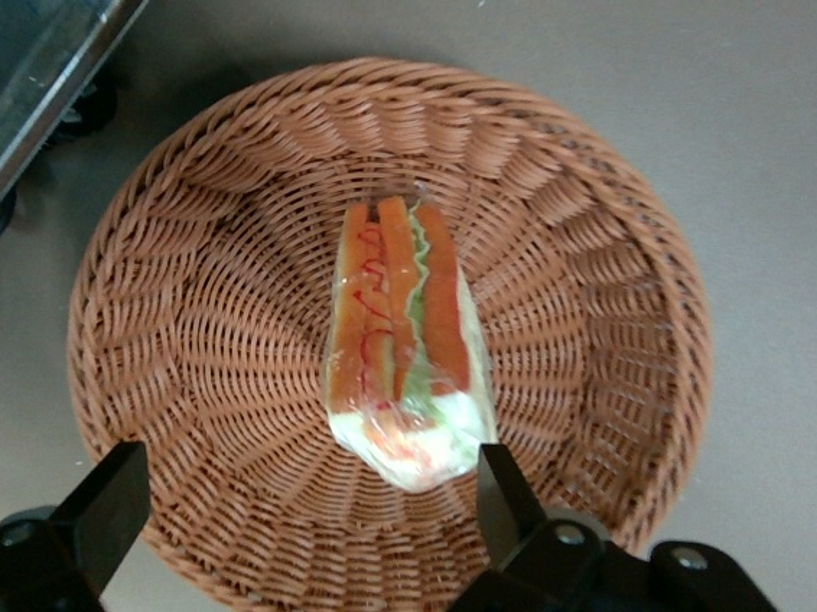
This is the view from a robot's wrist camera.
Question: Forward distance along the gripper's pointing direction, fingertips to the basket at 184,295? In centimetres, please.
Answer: The approach depth from the fingertips to the basket at 184,295 is about 14 centimetres.

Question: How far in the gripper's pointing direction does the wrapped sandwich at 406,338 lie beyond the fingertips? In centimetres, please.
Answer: Along where the gripper points, the separation between its tips and the wrapped sandwich at 406,338 is 3 centimetres.

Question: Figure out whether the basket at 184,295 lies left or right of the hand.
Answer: Relative to my fingers, the basket at 184,295 is on my left.

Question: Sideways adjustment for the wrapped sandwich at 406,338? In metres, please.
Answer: The TCP must translate sideways to align with the wrapped sandwich at 406,338, by 0.03 metres right.

